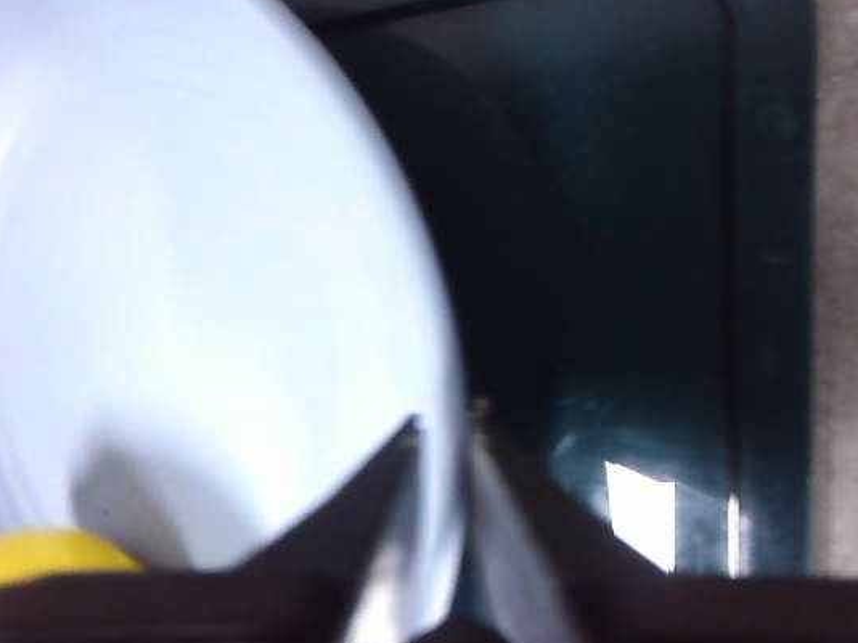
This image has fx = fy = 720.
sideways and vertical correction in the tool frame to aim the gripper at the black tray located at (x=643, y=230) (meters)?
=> right by 0.036 m; up by 0.034 m
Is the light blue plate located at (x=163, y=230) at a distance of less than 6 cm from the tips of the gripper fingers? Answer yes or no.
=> no
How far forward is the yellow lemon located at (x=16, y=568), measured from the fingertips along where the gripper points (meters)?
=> 0.021 m
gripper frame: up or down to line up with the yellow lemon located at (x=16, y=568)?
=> down
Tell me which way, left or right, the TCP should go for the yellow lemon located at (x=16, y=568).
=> left
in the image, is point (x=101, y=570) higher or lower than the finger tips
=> lower
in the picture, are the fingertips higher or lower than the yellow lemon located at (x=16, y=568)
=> higher
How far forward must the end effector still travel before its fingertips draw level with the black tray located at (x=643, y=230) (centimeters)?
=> 2.7 cm
